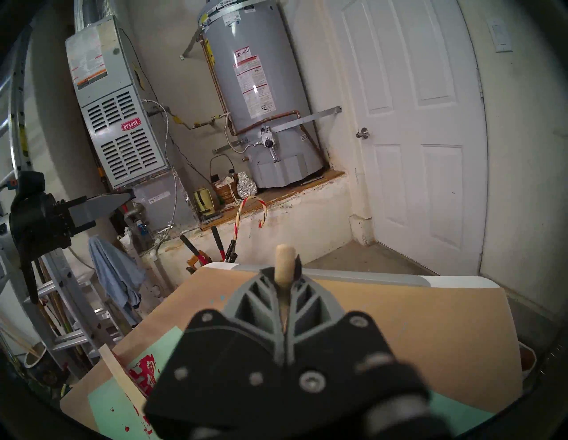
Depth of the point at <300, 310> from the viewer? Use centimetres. Around 8.7 centimetres
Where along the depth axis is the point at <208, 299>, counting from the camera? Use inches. Around 17.5 inches
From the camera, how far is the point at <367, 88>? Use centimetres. Around 115.2 centimetres
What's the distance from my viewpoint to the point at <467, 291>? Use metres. Around 0.275 metres
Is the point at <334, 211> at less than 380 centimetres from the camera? Yes
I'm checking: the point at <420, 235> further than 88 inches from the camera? No
